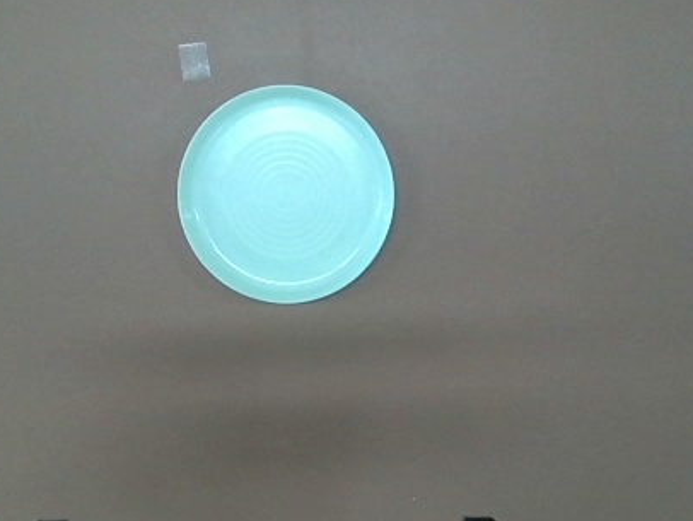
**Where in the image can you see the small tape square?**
<197, 62>

